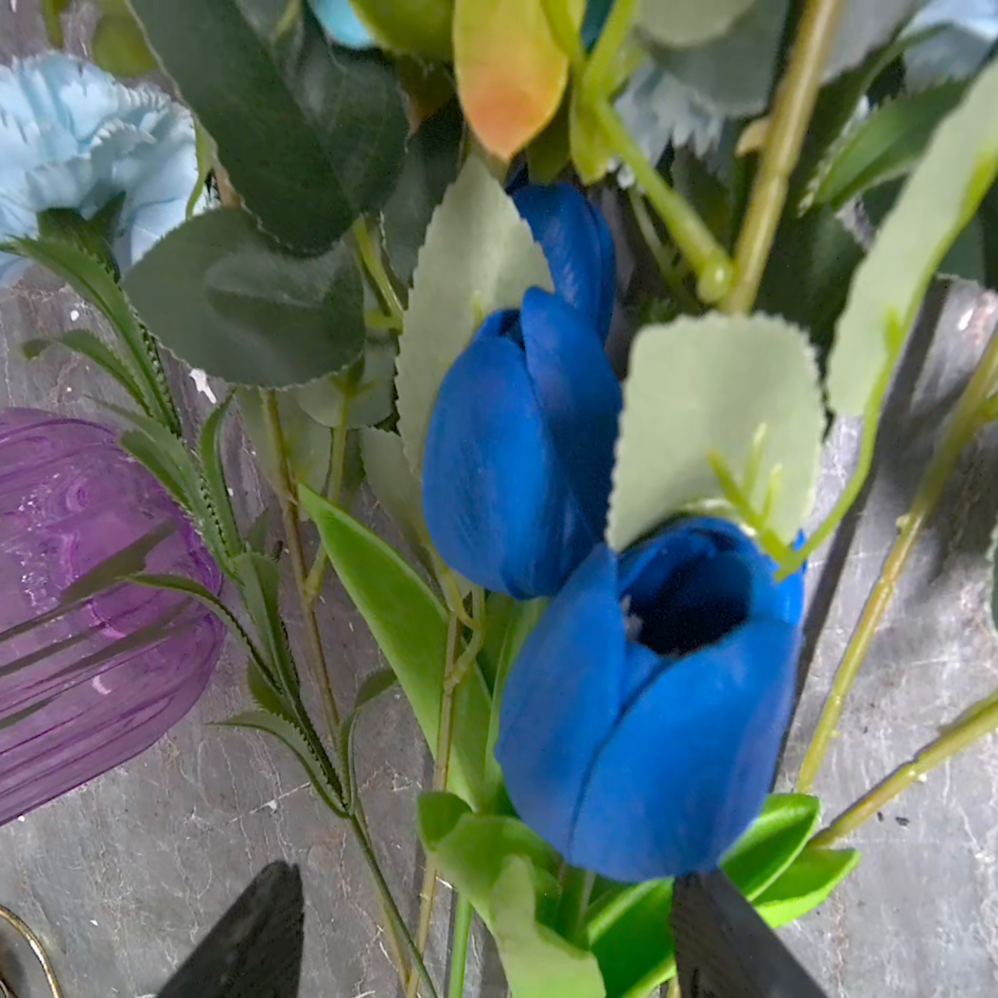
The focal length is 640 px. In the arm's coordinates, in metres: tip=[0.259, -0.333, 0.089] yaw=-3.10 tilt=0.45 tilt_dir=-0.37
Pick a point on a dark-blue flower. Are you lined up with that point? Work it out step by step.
Dark-blue flower: pixel (520, 439)
Going straight down, the gripper lands at: (605, 669)
Gap right in the image ≈ -0.001 m
Gap up in the image ≈ 0.063 m
Image right, in the arm's axes = (cos(yaw), sin(yaw)) = (cos(-3.10), sin(-3.10)) = (-0.999, -0.042)
Image up, in the arm's axes = (-sin(yaw), cos(yaw)) = (0.042, -0.999)
Move = gap right × image right + gap up × image up = -0.001 × (-0.999, -0.042) + 0.063 × (0.042, -0.999) = (0.004, -0.063) m
New position = tip + move = (0.259, -0.333) + (0.004, -0.063) = (0.263, -0.396) m
Distance to move = √(0.004² + (-0.063)²) = 0.063 m
Lined up (within 0.02 m)? 0.063 ≥ 0.02, so no
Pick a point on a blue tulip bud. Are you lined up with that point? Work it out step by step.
Blue tulip bud: pixel (565, 222)
Going straight down, the gripper lands at: (605, 669)
Gap right in the image ≈ -0.005 m
Gap up in the image ≈ 0.094 m
Image right, in the arm's axes = (cos(yaw), sin(yaw)) = (cos(-3.10), sin(-3.10)) = (-0.999, -0.042)
Image up, in the arm's axes = (-sin(yaw), cos(yaw)) = (0.042, -0.999)
Move = gap right × image right + gap up × image up = -0.005 × (-0.999, -0.042) + 0.094 × (0.042, -0.999) = (0.009, -0.094) m
New position = tip + move = (0.259, -0.333) + (0.009, -0.094) = (0.268, -0.427) m
Distance to move = √(0.009² + (-0.094)²) = 0.094 m
Lined up (within 0.02 m)? 0.094 ≥ 0.02, so no
